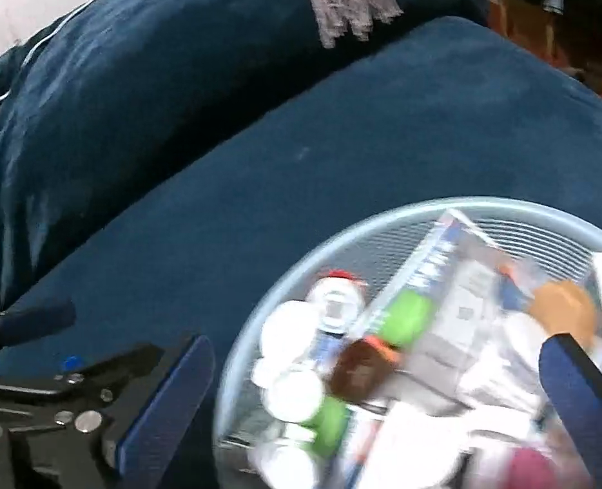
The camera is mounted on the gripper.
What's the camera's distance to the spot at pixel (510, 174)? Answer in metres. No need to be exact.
0.33 metres
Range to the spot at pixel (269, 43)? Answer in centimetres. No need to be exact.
53 centimetres
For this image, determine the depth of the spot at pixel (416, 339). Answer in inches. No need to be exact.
6 inches
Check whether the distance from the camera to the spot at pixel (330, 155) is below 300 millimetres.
No
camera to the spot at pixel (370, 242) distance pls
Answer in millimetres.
250 millimetres
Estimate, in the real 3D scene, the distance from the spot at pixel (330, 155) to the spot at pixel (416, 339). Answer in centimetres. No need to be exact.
34 centimetres
